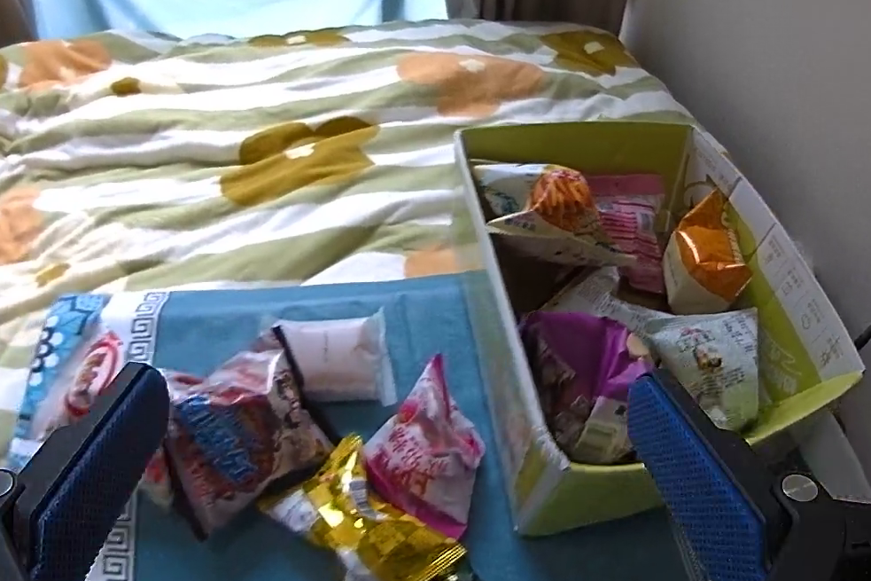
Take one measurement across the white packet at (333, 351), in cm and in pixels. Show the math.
Real size ≈ 6.3 cm
Edge pixels: (330, 320), (338, 402)
Size in the image = √((338 - 330)² + (402 - 320)²) = 82 px
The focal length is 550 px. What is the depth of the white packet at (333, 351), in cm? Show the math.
Distance from the camera = focal length · real size / size in the image = 550 · 6.3 / 82 = 42.3 cm
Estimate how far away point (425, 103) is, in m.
1.00
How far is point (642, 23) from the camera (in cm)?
134.8
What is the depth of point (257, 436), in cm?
31.7
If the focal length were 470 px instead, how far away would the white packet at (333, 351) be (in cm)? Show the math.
Distance from the camera = focal length · real size / size in the image = 470 · 6.3 / 82 = 36.1 cm
